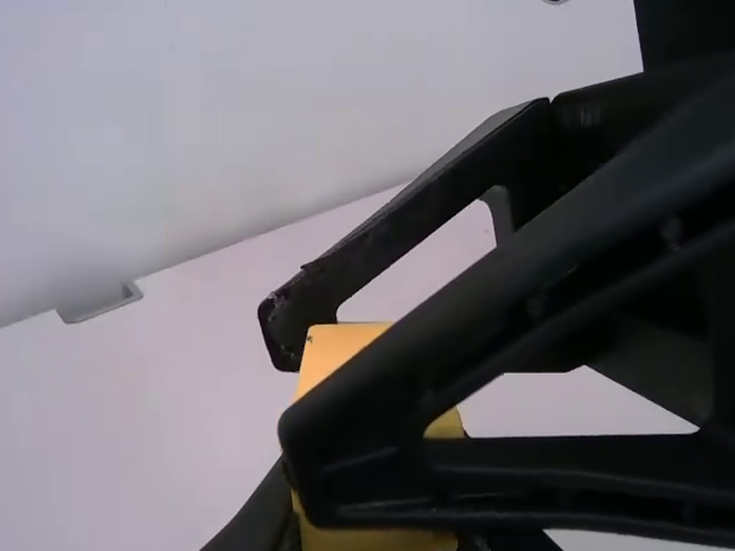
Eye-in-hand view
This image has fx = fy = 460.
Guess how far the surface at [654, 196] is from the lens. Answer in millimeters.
47 millimeters
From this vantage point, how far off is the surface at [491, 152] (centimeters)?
10.2 centimeters
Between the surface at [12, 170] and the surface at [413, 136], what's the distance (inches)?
19.2 inches
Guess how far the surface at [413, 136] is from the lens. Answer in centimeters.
68.9 centimeters
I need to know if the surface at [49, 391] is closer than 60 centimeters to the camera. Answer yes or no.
yes
